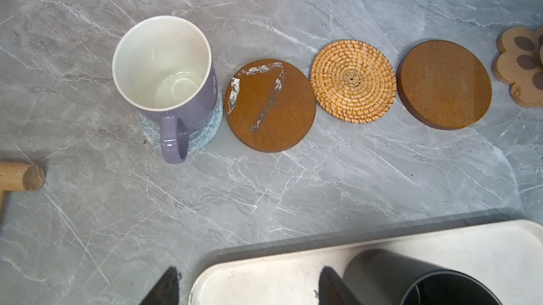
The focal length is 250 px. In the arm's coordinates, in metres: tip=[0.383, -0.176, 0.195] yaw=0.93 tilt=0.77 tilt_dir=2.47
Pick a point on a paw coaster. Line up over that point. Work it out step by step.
Paw coaster: pixel (533, 77)
Where the gripper would land: (246, 243)
Error right in the picture ≈ 0.356 m
Error up in the picture ≈ 0.181 m
Picture right, in the arm's axes = (cos(yaw), sin(yaw)) = (cos(0.93), sin(0.93)) = (0.598, 0.802)
Picture up, in the arm's axes = (-sin(yaw), cos(yaw)) = (-0.802, 0.598)
Move = error right × picture right + error up × picture up = 0.356 × (0.598, 0.802) + 0.181 × (-0.802, 0.598) = (0.068, 0.394) m
New position = tip + move = (0.383, -0.176) + (0.068, 0.394) = (0.451, 0.218) m
Distance to move = √(0.068² + 0.394²) = 0.400 m
Lined up before moving (within 0.02 m)? 0.400 ≥ 0.02, so no
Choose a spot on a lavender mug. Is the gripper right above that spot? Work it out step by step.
Lavender mug: pixel (168, 77)
Where the gripper would land: (246, 243)
Error right in the picture ≈ -0.095 m
Error up in the picture ≈ 0.179 m
Picture right, in the arm's axes = (cos(yaw), sin(yaw)) = (cos(0.93), sin(0.93)) = (0.598, 0.802)
Picture up, in the arm's axes = (-sin(yaw), cos(yaw)) = (-0.802, 0.598)
Move = error right × picture right + error up × picture up = -0.095 × (0.598, 0.802) + 0.179 × (-0.802, 0.598) = (-0.200, 0.031) m
New position = tip + move = (0.383, -0.176) + (-0.200, 0.031) = (0.183, -0.145) m
Distance to move = √((-0.200)² + 0.031²) = 0.202 m
Lined up (within 0.02 m)? 0.202 ≥ 0.02, so no
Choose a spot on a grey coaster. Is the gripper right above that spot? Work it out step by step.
Grey coaster: pixel (206, 131)
Where the gripper would land: (246, 243)
Error right in the picture ≈ -0.047 m
Error up in the picture ≈ 0.116 m
Picture right, in the arm's axes = (cos(yaw), sin(yaw)) = (cos(0.93), sin(0.93)) = (0.598, 0.802)
Picture up, in the arm's axes = (-sin(yaw), cos(yaw)) = (-0.802, 0.598)
Move = error right × picture right + error up × picture up = -0.047 × (0.598, 0.802) + 0.116 × (-0.802, 0.598) = (-0.121, 0.032) m
New position = tip + move = (0.383, -0.176) + (-0.121, 0.032) = (0.262, -0.144) m
Distance to move = √((-0.121)² + 0.032²) = 0.125 m
Lined up (within 0.02 m)? 0.125 ≥ 0.02, so no
